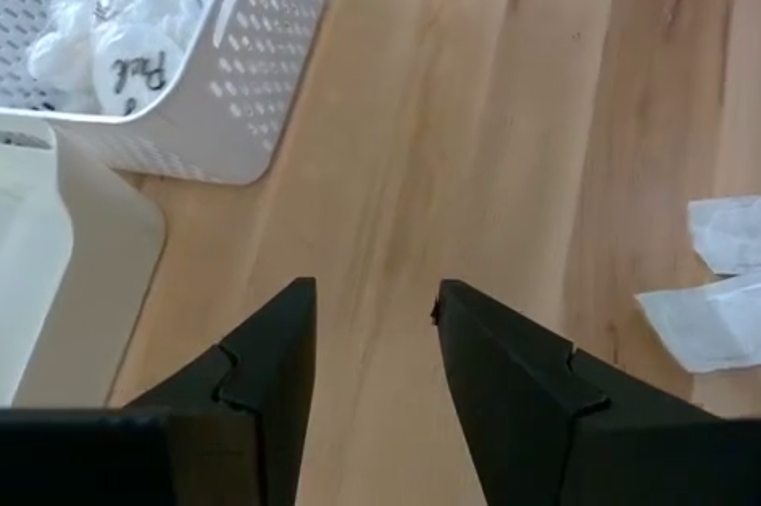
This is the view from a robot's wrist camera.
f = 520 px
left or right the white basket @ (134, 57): Left.
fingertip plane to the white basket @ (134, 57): 6.7 inches.
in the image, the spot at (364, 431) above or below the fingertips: Below.
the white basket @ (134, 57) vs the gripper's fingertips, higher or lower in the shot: Higher.
